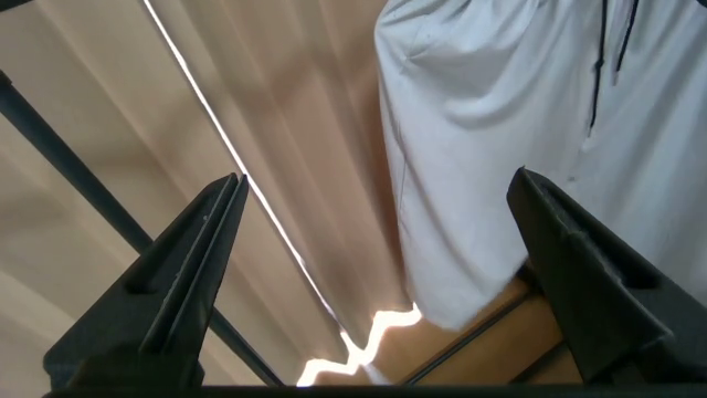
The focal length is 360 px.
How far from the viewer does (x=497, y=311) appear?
1.088 m

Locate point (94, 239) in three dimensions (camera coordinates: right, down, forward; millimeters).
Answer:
(-457, 72, 632)

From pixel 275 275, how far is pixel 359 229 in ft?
0.750

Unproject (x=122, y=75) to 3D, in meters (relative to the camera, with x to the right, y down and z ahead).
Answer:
(-0.345, -0.186, 0.536)

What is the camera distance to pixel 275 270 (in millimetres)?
832

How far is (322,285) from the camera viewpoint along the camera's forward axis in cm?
90.9

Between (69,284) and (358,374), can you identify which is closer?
(69,284)

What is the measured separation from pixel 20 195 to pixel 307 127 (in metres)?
0.470

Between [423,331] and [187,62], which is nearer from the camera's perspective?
[187,62]

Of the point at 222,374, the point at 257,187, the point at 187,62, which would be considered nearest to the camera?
the point at 187,62

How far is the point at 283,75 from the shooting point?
638 mm

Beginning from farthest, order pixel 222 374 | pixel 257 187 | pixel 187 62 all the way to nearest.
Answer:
1. pixel 222 374
2. pixel 257 187
3. pixel 187 62

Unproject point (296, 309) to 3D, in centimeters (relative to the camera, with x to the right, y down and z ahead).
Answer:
(-14.1, 28.4, 92.7)

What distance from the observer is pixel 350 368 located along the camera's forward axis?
1.063 metres

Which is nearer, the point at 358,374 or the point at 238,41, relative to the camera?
the point at 238,41

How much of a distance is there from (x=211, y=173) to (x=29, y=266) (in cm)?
32.5

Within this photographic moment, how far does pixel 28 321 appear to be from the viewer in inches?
25.32

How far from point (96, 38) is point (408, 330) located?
1.024 metres

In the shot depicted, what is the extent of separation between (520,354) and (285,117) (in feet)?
2.897

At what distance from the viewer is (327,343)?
102.5 centimetres

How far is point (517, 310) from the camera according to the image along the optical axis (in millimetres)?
1082

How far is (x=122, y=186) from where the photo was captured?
598 millimetres

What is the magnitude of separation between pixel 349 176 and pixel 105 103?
458mm
